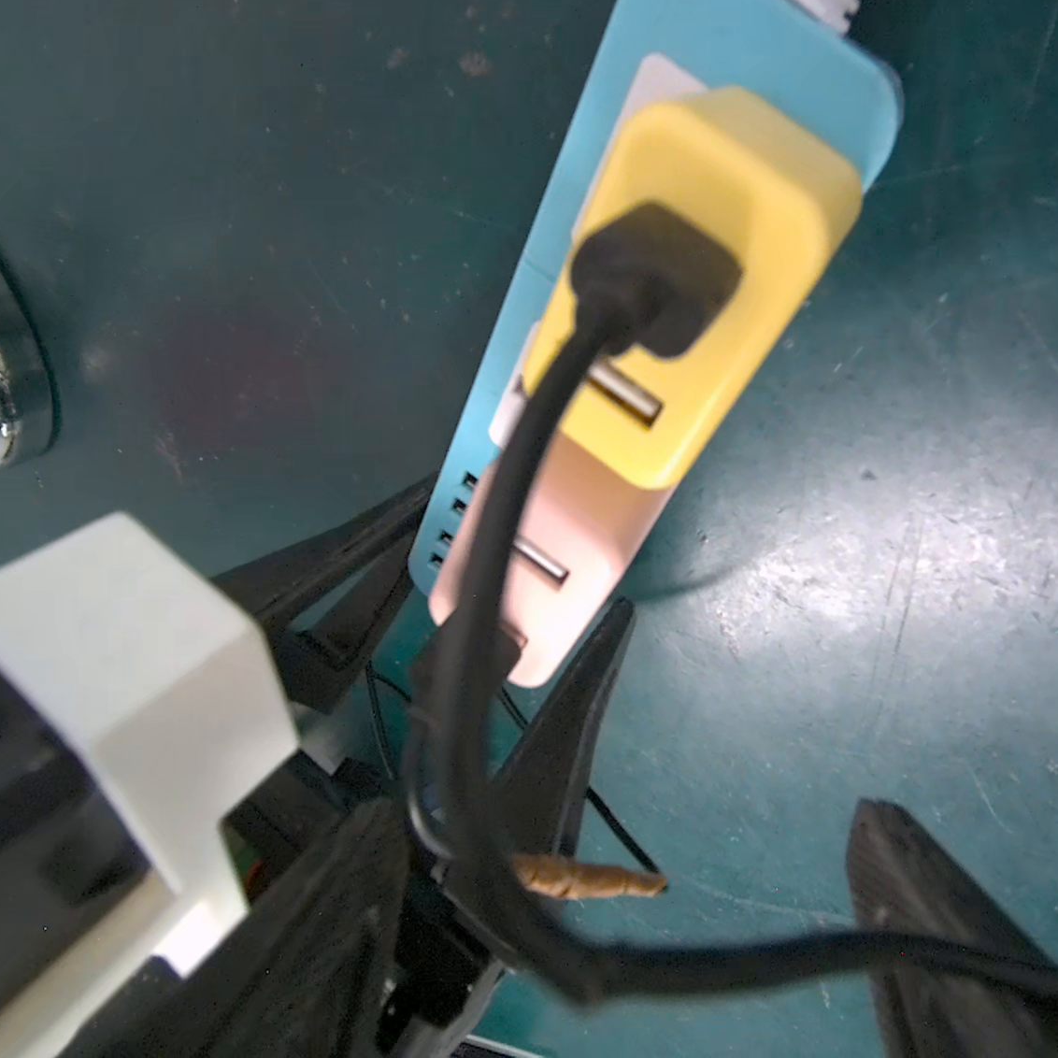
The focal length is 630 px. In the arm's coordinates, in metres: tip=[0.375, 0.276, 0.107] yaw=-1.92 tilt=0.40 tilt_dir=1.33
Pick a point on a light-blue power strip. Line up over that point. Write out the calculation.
Light-blue power strip: at (700, 12)
Spot straight below the gripper: (737, 526)
Offset right in the image ≈ -0.010 m
Offset up in the image ≈ 0.103 m
Image right, in the arm's axes = (cos(yaw), sin(yaw)) = (cos(-1.92), sin(-1.92)) = (-0.342, -0.940)
Image up, in the arm's axes = (-sin(yaw), cos(yaw)) = (0.940, -0.342)
Move = offset right × image right + offset up × image up = -0.010 × (-0.342, -0.940) + 0.103 × (0.940, -0.342) = (0.100, -0.026) m
Goal = tip + move = (0.375, 0.276) + (0.100, -0.026) = (0.475, 0.250) m
Distance to move = √(0.100² + (-0.026)²) = 0.103 m
Lined up before moving (within 0.02 m)? 0.103 ≥ 0.02, so no
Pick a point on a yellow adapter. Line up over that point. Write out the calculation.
Yellow adapter: at (713, 156)
Spot straight below the gripper: (737, 526)
Offset right in the image ≈ 0.000 m
Offset up in the image ≈ 0.086 m
Image right, in the arm's axes = (cos(yaw), sin(yaw)) = (cos(-1.92), sin(-1.92)) = (-0.342, -0.940)
Image up, in the arm's axes = (-sin(yaw), cos(yaw)) = (0.940, -0.342)
Move = offset right × image right + offset up × image up = 0.000 × (-0.342, -0.940) + 0.086 × (0.940, -0.342) = (0.081, -0.029) m
Goal = tip + move = (0.375, 0.276) + (0.081, -0.029) = (0.456, 0.247) m
Distance to move = √(0.081² + (-0.029)²) = 0.086 m
Lined up before moving (within 0.02 m)? 0.086 ≥ 0.02, so no
